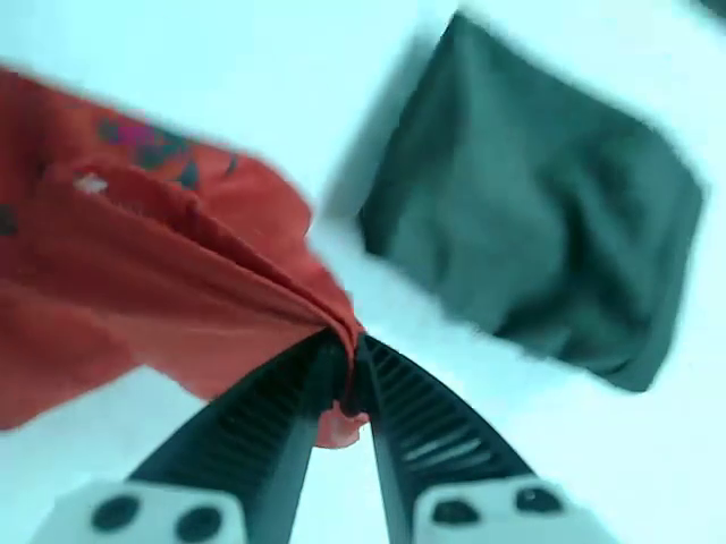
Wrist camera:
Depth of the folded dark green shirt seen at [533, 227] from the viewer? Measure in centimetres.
25.5 centimetres.
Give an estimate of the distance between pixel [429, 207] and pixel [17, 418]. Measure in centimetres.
19.7 centimetres.
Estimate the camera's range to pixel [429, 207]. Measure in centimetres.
23.4 centimetres.
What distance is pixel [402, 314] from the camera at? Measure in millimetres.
269 millimetres.
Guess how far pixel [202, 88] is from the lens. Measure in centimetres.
24.9 centimetres.
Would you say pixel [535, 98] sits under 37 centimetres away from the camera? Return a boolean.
True
